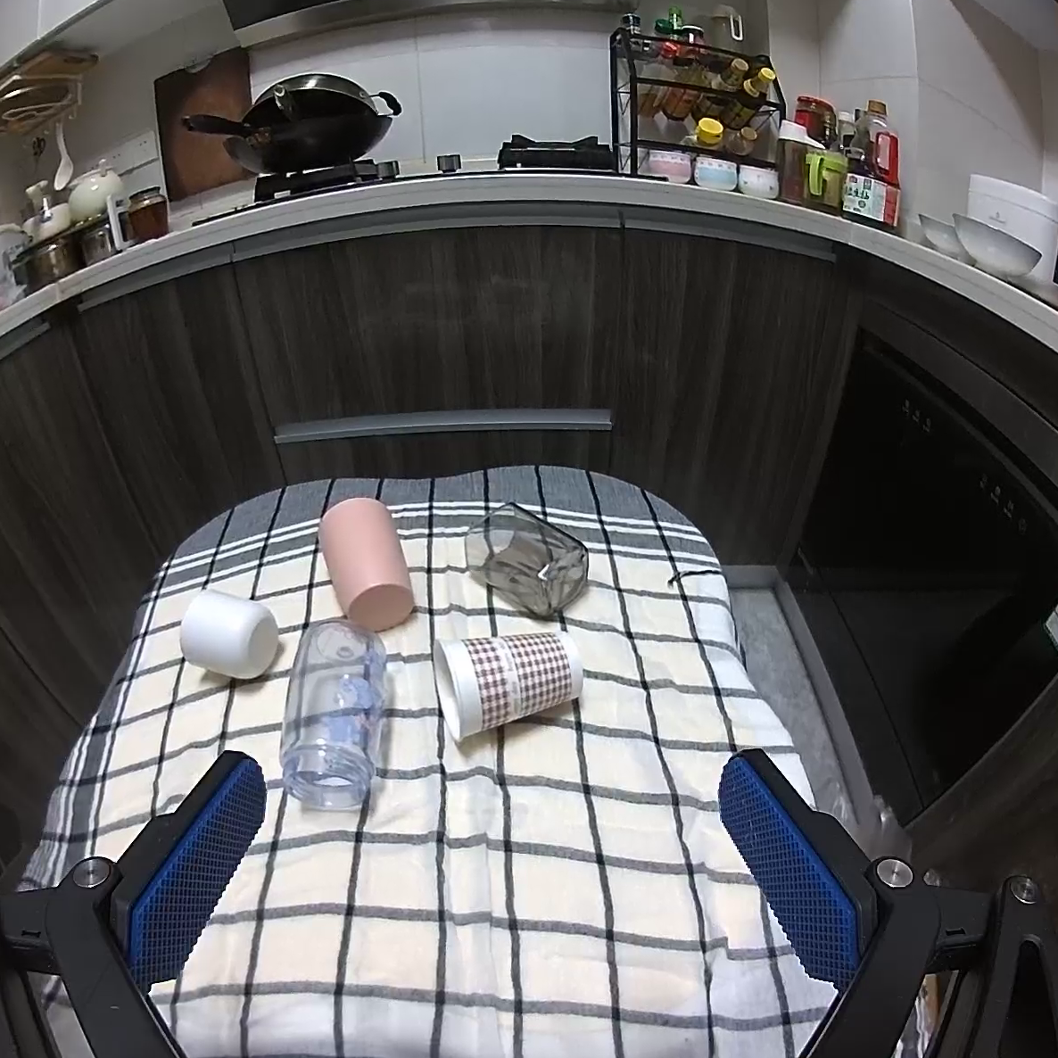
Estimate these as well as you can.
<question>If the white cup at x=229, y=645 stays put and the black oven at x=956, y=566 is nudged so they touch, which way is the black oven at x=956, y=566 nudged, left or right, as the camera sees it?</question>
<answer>left</answer>
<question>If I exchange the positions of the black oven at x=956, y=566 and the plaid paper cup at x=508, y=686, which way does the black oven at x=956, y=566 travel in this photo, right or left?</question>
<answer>left</answer>
